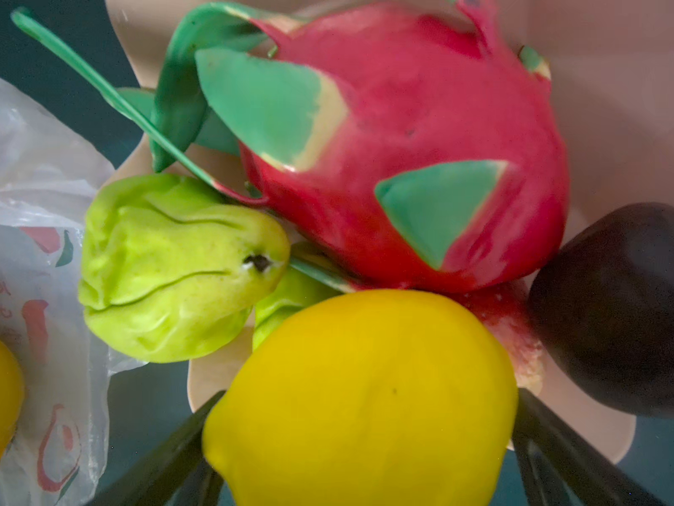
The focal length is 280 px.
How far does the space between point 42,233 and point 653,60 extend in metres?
0.36

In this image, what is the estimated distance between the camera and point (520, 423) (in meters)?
0.09

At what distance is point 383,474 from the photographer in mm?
62

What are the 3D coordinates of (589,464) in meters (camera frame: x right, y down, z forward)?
(0.059, 0.046, 0.062)

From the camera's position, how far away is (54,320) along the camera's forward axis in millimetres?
244

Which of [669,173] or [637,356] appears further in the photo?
[669,173]

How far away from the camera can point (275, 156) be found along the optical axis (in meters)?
0.07

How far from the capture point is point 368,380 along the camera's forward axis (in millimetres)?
68

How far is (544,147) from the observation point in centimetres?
7.2

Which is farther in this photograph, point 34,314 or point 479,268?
point 34,314

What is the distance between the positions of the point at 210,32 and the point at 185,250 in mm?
64

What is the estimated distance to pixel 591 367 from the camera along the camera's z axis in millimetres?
83

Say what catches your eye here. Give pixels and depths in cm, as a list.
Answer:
- dragon fruit [414,145]: 6.8 cm
- dark brown fruit [645,306]: 7.0 cm
- plate [632,110]: 9.9 cm

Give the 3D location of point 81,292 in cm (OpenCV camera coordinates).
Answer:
(-8.3, 1.2, 10.1)

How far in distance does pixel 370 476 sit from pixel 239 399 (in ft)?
0.12

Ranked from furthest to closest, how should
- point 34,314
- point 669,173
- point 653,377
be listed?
1. point 34,314
2. point 669,173
3. point 653,377

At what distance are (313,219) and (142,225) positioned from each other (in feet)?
0.18

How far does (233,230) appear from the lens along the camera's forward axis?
3.33 inches
